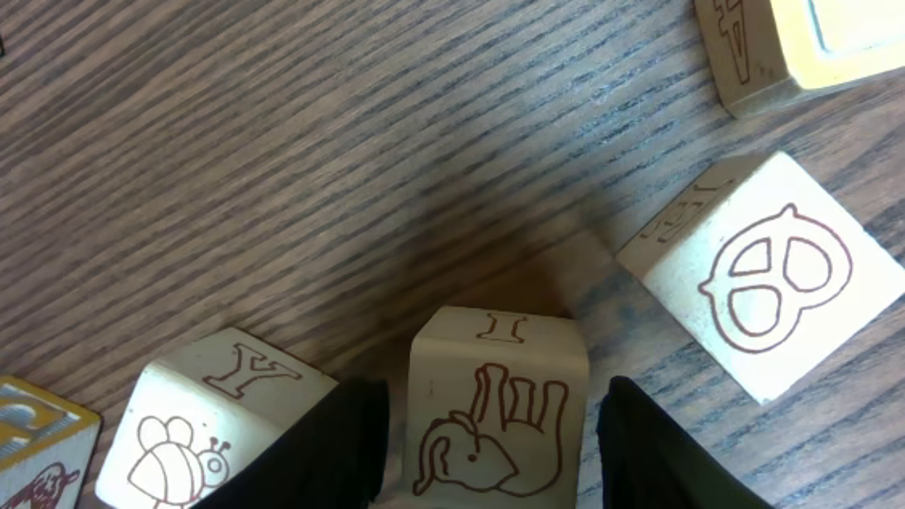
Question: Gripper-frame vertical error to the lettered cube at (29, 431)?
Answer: The gripper should go 2.4 cm down.

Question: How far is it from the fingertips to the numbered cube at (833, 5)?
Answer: Close to 8.7 cm.

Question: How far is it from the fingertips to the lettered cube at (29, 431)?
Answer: Close to 10.6 cm.

